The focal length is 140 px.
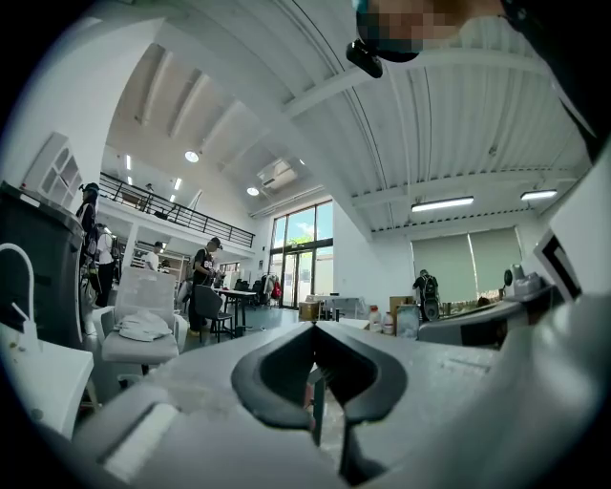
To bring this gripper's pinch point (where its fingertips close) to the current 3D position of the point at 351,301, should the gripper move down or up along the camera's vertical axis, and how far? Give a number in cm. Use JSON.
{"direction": "down", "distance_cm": 125.9}

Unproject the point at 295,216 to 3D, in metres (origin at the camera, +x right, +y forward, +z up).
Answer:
(-0.626, 6.337, 1.463)

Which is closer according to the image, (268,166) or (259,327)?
(259,327)

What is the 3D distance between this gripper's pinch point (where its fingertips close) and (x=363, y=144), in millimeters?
2007

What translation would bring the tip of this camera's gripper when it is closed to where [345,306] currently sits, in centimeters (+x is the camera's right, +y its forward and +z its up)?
(91.6, 345.1, -143.1)

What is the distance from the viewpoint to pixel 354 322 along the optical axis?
1653 millimetres

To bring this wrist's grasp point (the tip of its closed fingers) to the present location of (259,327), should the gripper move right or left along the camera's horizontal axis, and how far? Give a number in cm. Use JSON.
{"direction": "left", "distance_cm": 106.3}

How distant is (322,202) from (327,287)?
328.0 centimetres

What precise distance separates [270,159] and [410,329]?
7.057m

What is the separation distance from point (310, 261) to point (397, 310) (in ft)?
10.993

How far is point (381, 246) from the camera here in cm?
385.3

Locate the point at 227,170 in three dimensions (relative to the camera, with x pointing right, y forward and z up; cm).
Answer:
(-367.5, 553.1, 353.9)

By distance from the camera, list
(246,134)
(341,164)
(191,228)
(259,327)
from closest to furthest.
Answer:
(341,164)
(259,327)
(246,134)
(191,228)

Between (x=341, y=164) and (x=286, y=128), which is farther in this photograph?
(x=341, y=164)

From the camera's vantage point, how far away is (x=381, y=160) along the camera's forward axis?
5.499 ft

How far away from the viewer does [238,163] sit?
17.274 feet

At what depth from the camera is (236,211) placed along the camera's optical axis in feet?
21.554

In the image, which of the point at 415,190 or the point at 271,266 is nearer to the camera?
the point at 415,190

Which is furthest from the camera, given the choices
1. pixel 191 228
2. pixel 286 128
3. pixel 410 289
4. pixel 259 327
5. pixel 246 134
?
pixel 191 228

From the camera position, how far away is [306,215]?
5.988 metres

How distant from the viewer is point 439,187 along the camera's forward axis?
1.728 meters

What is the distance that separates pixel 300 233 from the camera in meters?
5.924

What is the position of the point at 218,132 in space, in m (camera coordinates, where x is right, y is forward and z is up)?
(-3.285, 3.847, 4.210)

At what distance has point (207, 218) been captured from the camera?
5353 mm

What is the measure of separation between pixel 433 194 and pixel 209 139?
709.3 centimetres

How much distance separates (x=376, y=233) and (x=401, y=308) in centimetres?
208.9

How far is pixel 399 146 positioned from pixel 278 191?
224.85 inches
